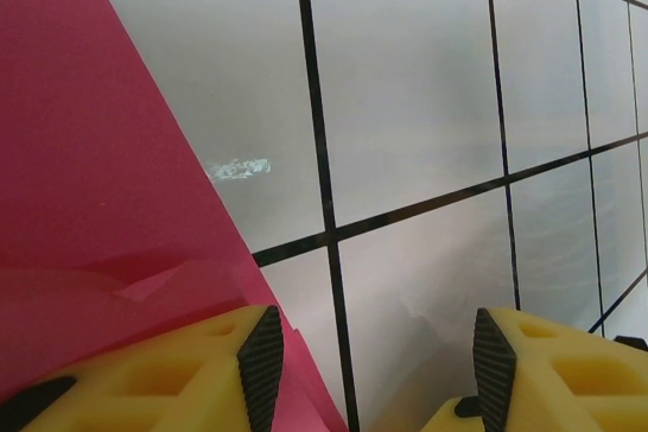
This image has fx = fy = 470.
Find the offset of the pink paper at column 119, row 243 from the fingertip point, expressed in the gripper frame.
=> Left 1.9 inches, up 0.8 inches, back 0.0 inches.
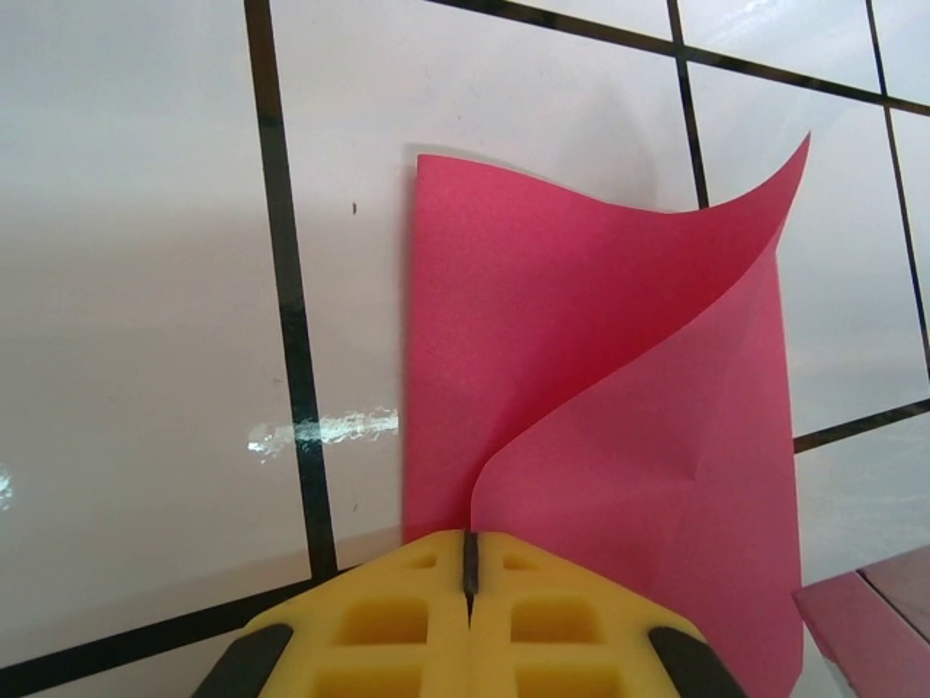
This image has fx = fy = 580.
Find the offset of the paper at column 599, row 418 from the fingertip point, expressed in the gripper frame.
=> Right 0.9 inches, up 0.5 inches, forward 0.9 inches.
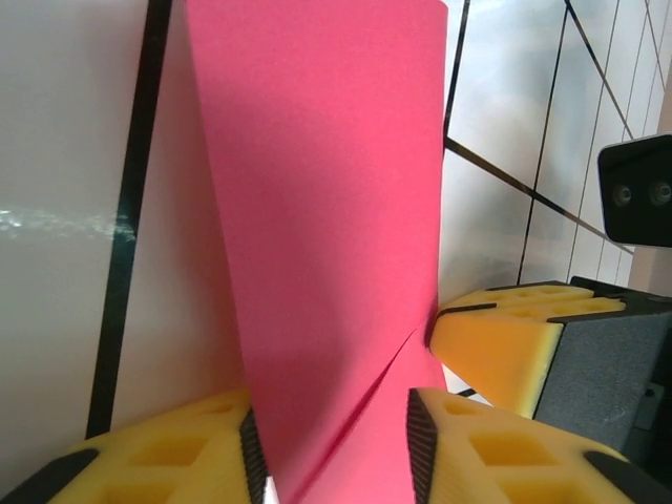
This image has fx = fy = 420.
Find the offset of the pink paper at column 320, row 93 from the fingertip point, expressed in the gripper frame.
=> Left 0.2 inches, up 2.5 inches, forward 1.2 inches.
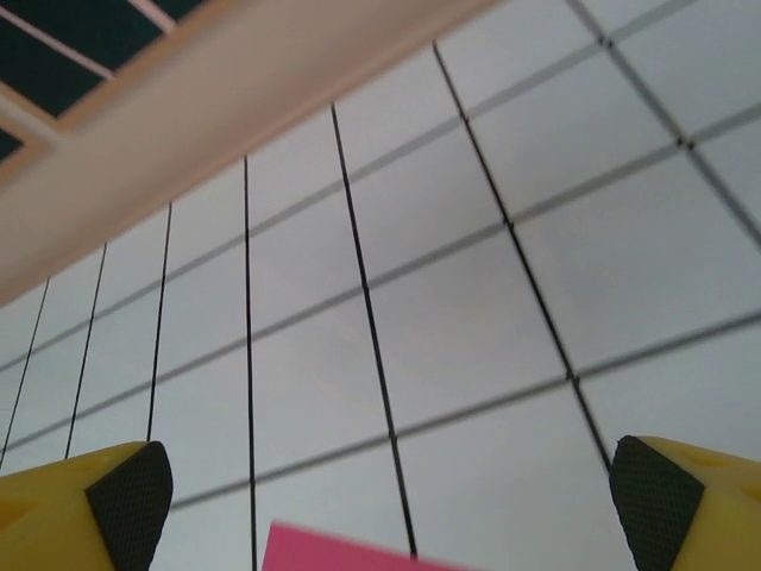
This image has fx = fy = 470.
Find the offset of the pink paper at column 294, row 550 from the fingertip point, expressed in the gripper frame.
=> Left 2.0 inches, down 6.8 inches, forward 3.9 inches.
